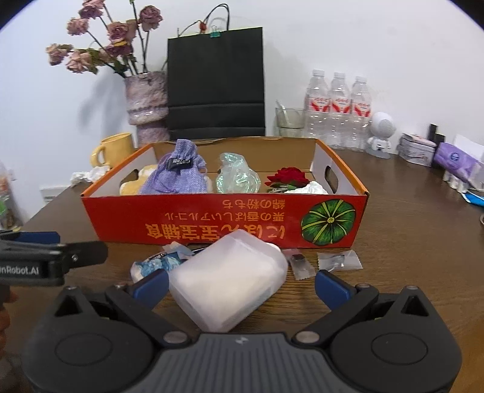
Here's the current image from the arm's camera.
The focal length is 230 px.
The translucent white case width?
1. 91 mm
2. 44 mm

1.

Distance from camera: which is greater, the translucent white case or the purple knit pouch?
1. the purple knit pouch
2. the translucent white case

1.

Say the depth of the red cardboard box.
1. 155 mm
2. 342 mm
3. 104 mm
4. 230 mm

4.

